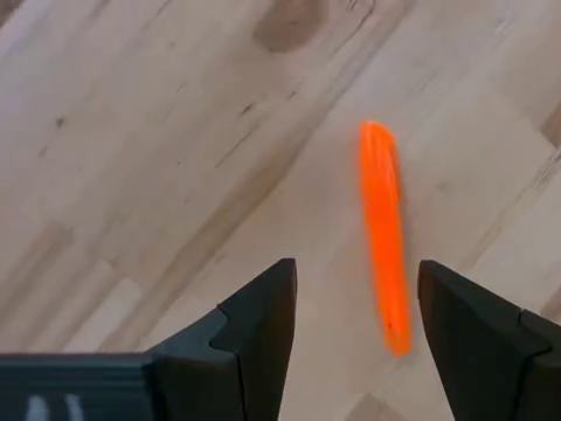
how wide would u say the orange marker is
12 millimetres.
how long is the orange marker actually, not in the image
92 millimetres.
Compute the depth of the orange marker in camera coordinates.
141 millimetres.
